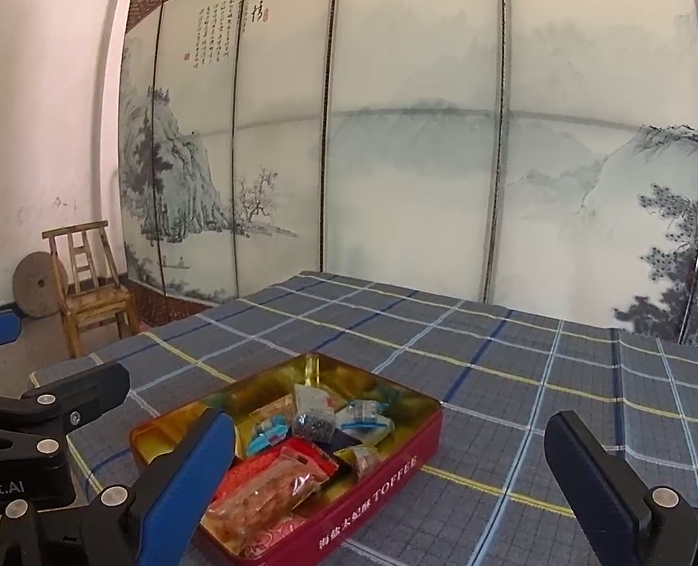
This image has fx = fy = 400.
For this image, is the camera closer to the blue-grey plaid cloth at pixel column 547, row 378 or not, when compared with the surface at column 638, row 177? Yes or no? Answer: yes
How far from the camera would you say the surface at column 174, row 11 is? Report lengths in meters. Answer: 1.377 m
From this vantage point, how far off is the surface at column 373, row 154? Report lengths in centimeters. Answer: 101.2 cm
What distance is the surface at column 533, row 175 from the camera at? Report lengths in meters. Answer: 0.798 m
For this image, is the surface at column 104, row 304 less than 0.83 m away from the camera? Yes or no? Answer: no
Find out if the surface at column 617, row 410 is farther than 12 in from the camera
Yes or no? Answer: yes
